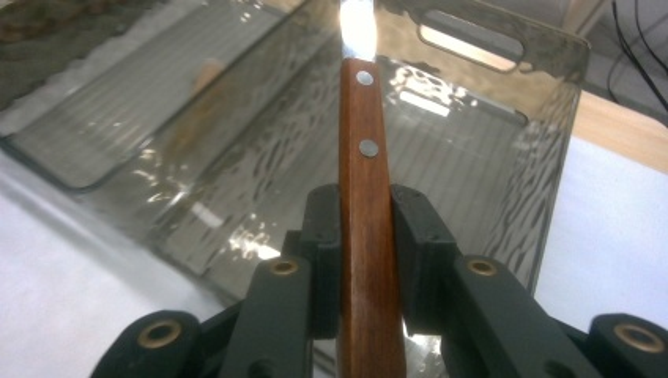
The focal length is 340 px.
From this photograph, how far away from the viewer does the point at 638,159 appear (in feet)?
0.929

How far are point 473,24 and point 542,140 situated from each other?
0.356ft

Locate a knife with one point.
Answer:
(366, 205)

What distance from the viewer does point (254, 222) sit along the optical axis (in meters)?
0.231

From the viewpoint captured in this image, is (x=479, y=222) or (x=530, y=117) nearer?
(x=479, y=222)

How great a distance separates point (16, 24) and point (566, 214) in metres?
0.409

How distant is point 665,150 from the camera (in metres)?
0.289

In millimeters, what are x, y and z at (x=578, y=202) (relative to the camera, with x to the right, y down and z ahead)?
(186, 10, 258)

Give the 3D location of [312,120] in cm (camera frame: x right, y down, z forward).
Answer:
(-1.6, -5.4, 27.1)

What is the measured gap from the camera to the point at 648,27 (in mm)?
1423

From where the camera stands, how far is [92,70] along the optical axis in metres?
0.283

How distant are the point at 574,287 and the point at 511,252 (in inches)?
3.28

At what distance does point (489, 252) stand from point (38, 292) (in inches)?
10.83

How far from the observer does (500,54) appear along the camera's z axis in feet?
0.886

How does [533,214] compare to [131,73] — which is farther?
[131,73]

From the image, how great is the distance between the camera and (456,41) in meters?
0.282

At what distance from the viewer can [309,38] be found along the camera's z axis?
26.3cm

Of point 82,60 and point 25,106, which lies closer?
point 25,106
